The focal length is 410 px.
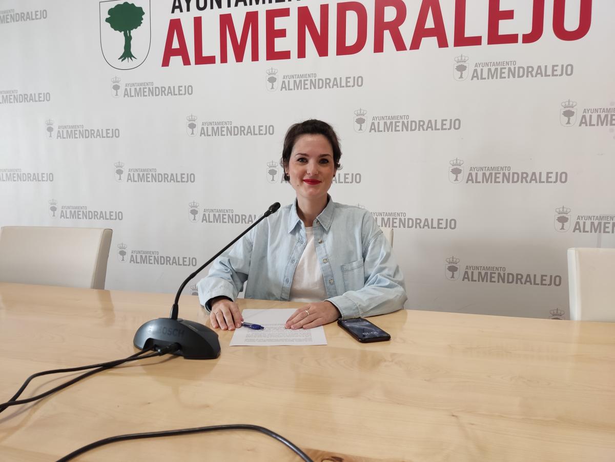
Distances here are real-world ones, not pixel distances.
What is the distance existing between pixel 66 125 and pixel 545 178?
10.00 ft

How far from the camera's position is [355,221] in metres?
1.56

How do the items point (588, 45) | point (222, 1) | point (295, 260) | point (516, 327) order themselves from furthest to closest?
1. point (222, 1)
2. point (588, 45)
3. point (295, 260)
4. point (516, 327)

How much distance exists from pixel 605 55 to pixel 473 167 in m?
0.80

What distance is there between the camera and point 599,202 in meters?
2.09

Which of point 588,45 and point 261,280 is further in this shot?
point 588,45

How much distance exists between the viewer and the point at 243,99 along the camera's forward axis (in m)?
2.52

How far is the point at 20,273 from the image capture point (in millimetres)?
1710

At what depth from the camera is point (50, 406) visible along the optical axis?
69 cm

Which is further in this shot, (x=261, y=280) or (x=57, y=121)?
(x=57, y=121)

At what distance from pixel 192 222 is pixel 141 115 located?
2.56 feet

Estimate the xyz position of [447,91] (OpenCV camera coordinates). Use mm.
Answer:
(758, -758, 2221)

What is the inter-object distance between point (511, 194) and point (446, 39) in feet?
2.94

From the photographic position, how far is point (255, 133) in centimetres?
253

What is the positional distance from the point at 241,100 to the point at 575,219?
1.99 meters

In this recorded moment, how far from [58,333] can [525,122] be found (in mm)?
2242

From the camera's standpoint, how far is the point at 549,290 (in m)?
2.20

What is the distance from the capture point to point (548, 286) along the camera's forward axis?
220 cm

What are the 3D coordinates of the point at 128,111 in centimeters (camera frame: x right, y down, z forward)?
(-119, -80, 273)

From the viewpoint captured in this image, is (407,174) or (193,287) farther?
(193,287)

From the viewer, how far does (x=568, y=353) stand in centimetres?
92

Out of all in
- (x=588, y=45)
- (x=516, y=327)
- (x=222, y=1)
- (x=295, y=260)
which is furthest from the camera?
(x=222, y=1)

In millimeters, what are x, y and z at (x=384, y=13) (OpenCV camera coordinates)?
(420, -1191, 2242)
